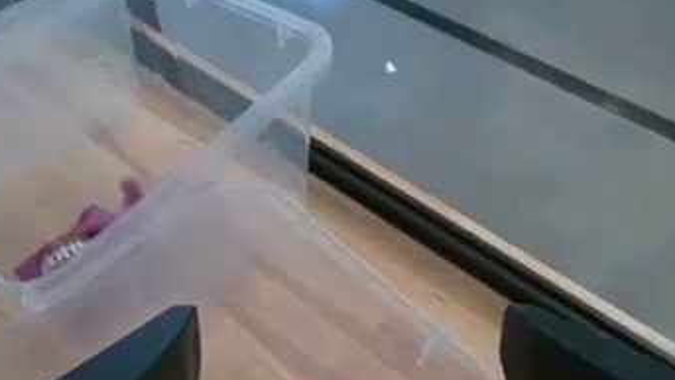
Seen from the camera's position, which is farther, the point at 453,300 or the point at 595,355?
the point at 453,300

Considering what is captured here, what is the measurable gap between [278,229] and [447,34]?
179.6cm

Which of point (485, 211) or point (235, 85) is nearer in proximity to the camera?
point (235, 85)

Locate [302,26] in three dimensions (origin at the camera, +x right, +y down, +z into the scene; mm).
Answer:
(-24, -107, 424)

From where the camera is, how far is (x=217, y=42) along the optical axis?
1.562 ft

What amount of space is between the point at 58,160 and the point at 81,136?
3.0 centimetres

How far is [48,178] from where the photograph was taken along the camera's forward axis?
1.737ft

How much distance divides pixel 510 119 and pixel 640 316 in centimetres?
67.4

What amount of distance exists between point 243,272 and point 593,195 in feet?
4.82

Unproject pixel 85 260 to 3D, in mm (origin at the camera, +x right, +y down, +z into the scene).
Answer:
(-123, 35, 303)

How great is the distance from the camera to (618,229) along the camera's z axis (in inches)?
65.93

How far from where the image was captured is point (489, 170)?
5.860 feet

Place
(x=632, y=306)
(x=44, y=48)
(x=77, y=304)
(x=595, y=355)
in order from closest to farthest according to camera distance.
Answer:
1. (x=595, y=355)
2. (x=77, y=304)
3. (x=44, y=48)
4. (x=632, y=306)

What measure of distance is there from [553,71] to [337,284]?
1.79 meters

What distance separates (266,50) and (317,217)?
138 mm

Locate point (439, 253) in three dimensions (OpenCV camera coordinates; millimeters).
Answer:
(77, 48, 491)

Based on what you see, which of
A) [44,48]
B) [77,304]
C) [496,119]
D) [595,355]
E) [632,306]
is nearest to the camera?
[595,355]

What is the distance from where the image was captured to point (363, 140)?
1.83m

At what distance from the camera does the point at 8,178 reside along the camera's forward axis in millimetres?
522

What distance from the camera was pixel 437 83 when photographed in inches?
79.03

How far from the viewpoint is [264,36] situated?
0.44m

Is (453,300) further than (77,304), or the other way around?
(453,300)

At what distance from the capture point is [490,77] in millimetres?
2032
